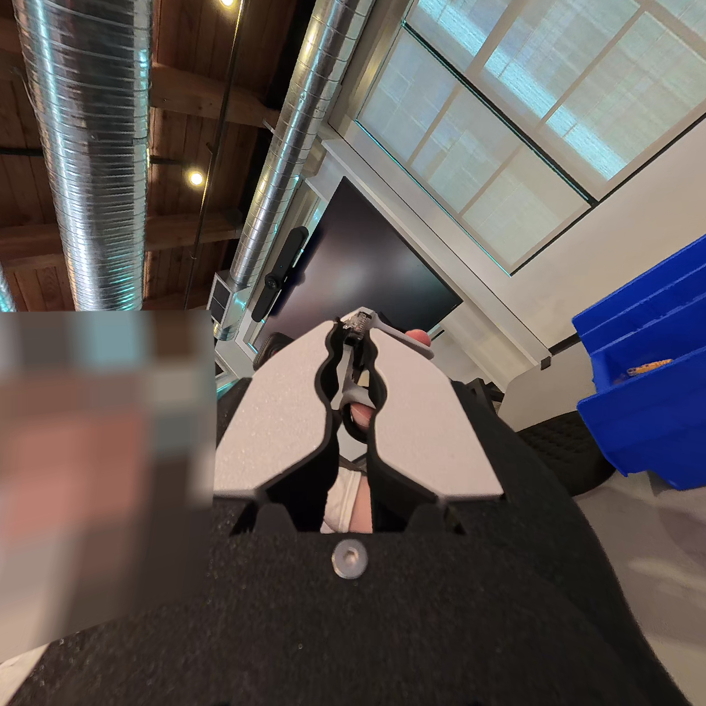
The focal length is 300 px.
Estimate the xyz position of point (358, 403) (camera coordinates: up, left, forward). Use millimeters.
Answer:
(-32, -3, 187)

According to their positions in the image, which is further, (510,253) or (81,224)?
(510,253)

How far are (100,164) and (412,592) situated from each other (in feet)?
7.543

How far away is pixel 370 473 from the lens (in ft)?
0.239

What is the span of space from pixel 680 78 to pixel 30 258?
4365 mm

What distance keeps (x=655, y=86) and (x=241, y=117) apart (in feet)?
9.293

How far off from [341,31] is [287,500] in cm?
282.0

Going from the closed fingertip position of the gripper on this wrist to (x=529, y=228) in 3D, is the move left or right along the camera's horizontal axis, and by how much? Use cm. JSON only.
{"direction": "right", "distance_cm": 142.8}

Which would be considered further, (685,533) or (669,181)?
(669,181)

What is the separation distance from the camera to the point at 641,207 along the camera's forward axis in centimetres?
197.0

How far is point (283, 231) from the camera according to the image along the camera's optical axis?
3.663 m

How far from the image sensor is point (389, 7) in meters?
2.266

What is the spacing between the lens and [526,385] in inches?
23.10

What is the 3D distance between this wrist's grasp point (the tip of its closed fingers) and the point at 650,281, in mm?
387

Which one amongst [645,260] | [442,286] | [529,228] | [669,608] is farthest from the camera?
[529,228]

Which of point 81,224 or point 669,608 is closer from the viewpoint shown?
point 669,608

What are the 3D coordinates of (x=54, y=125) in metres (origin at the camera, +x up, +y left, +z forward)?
(1.076, 1.413, 1.404)

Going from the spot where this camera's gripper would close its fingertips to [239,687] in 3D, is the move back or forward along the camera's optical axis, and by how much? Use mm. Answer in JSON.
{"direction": "back", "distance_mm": 106}

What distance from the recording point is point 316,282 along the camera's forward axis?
2047 mm

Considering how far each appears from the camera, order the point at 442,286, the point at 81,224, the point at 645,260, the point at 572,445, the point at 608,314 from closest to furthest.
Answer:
the point at 572,445
the point at 608,314
the point at 442,286
the point at 81,224
the point at 645,260

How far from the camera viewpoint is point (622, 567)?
8.46 inches

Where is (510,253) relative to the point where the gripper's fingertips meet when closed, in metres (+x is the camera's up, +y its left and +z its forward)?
(0.844, -1.351, 2.401)

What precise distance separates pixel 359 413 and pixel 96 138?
214.5 centimetres

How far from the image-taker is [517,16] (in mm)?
1985

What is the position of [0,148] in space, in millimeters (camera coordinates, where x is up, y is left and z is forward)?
(1238, 2129, 1789)

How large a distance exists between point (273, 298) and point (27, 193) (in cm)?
183.9

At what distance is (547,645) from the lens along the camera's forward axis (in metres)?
0.040
